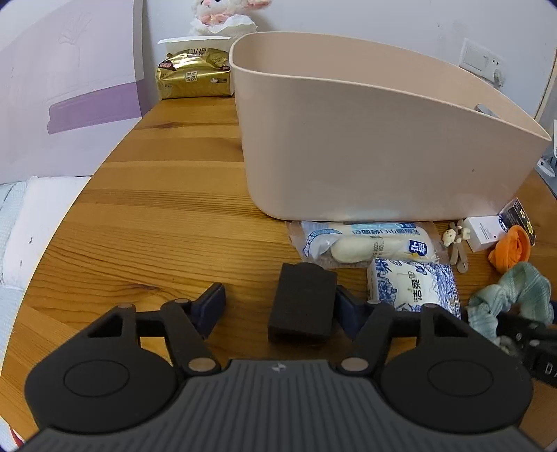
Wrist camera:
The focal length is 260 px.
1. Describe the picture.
A black gripper is around a small dark block on a wooden surface, with a large beige container behind it and assorted small items to the right.
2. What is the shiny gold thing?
It looks like a small package with a shiny gold wrapper.
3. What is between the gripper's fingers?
It is a small black block.
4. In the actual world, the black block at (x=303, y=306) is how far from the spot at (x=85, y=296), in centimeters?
16.2 centimeters
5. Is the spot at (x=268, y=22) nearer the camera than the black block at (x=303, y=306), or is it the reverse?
The black block at (x=303, y=306)
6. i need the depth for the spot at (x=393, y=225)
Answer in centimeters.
18.6 centimeters
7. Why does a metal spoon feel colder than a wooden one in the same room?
Metal conducts heat away from your hand faster than wood does.
